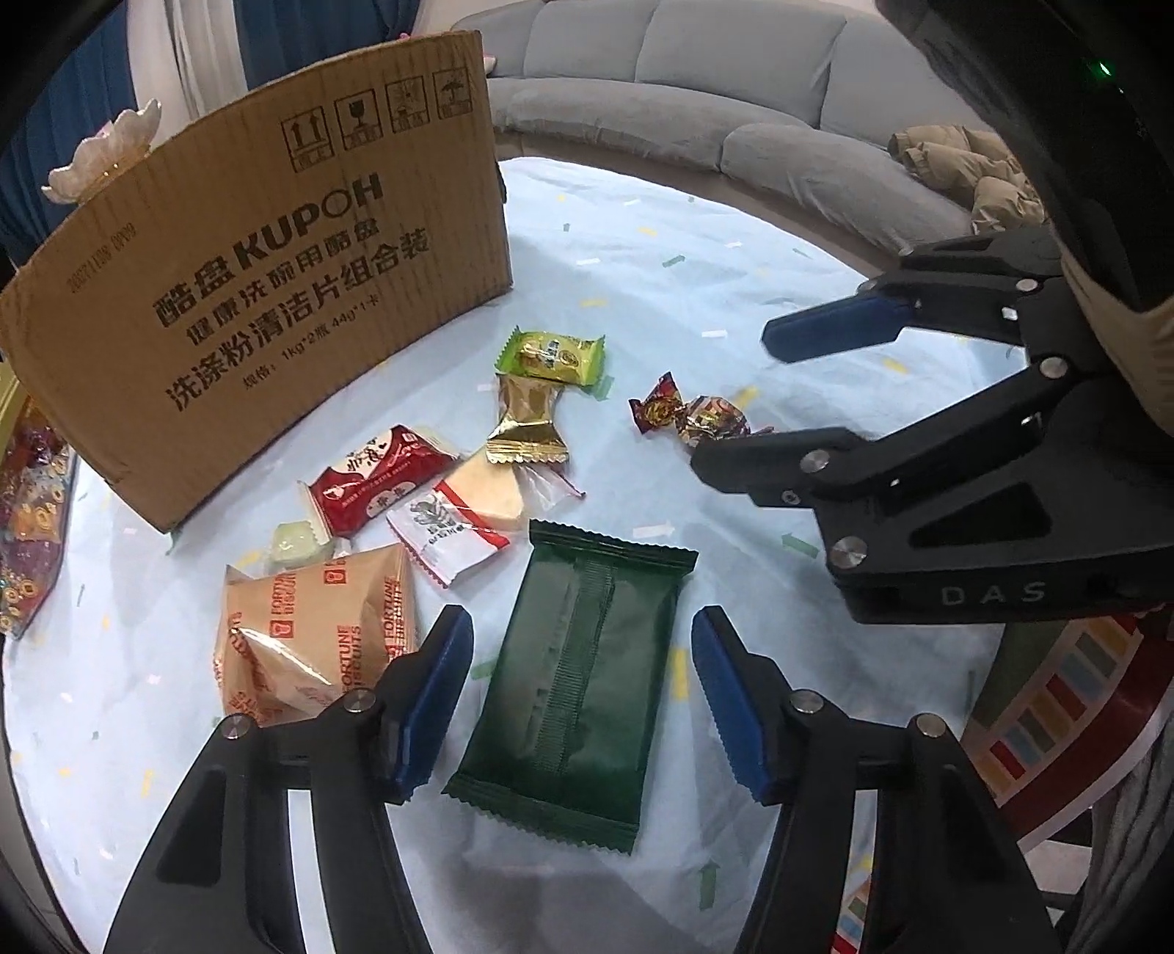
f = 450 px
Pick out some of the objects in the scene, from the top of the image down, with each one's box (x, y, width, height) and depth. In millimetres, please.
green wrapped candy: [496, 327, 108, 61]; 185 mm
gold wrapped candy: [485, 374, 84, 90]; 160 mm
red candy wrapper: [299, 425, 160, 117]; 152 mm
red and white packet: [387, 481, 122, 107]; 144 mm
pale green candy: [269, 520, 64, 52]; 144 mm
dark green snack packet: [444, 521, 254, 332]; 110 mm
brown fortune biscuit packet: [214, 545, 203, 181]; 96 mm

